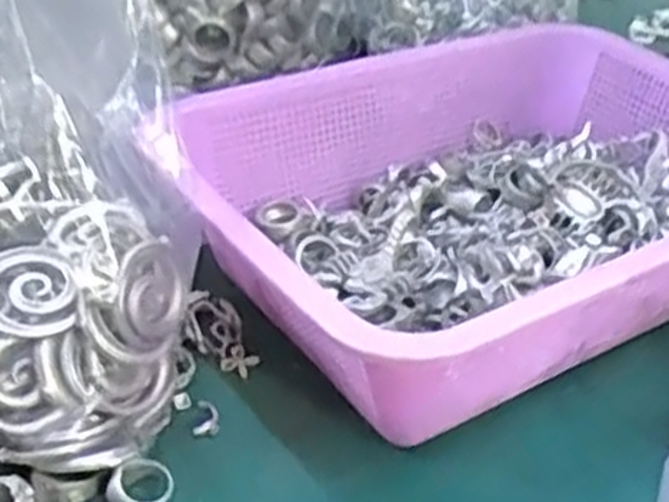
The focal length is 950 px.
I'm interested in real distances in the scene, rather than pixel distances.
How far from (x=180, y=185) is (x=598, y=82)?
12.03 inches

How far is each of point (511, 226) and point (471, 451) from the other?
123mm

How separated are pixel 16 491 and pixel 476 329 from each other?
0.173 m

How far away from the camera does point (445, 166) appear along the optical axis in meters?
0.534

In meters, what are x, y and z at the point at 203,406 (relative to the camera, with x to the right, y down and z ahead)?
(-0.054, 0.065, 0.407)

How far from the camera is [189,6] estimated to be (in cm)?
57.4

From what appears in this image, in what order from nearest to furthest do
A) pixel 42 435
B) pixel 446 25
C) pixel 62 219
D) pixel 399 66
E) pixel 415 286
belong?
1. pixel 42 435
2. pixel 62 219
3. pixel 415 286
4. pixel 399 66
5. pixel 446 25

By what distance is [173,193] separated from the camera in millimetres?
389

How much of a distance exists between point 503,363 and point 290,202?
0.577 feet

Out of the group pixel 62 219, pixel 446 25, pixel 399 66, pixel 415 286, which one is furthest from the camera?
pixel 446 25

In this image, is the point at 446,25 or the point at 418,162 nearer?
the point at 418,162

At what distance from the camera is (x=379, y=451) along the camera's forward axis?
39.4 cm

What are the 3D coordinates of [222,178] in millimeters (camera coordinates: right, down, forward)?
(-54, -36, 478)

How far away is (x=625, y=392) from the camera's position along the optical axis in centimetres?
42.1

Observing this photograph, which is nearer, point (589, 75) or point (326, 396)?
point (326, 396)

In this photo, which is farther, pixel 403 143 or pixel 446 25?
pixel 446 25

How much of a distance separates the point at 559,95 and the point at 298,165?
7.23 inches

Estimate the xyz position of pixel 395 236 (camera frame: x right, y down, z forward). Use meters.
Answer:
(0.029, -0.007, 0.458)

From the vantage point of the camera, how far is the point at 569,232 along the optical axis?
0.457 metres

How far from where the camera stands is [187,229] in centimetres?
38.4

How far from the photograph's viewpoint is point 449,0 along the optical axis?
0.603m

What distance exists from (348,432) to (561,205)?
0.162 m

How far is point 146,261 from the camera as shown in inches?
14.55
